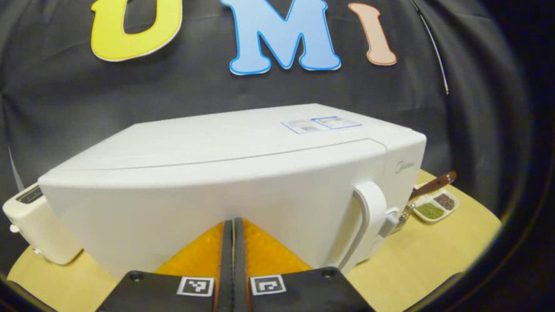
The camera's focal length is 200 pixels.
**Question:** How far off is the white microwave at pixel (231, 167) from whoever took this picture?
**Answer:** Approximately 14.4 centimeters.

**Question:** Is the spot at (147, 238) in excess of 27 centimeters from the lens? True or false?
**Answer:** False.

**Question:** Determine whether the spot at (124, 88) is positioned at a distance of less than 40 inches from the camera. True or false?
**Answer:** True.

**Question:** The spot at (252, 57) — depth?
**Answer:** Approximately 50.5 centimeters.

